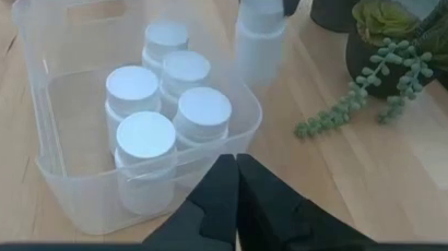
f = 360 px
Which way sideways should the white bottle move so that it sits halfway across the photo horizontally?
right
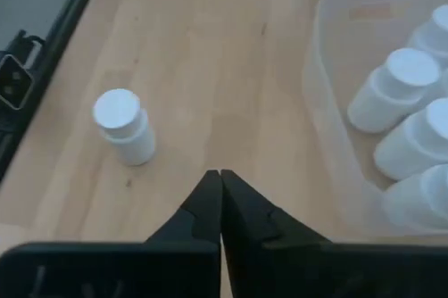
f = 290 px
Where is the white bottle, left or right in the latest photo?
left
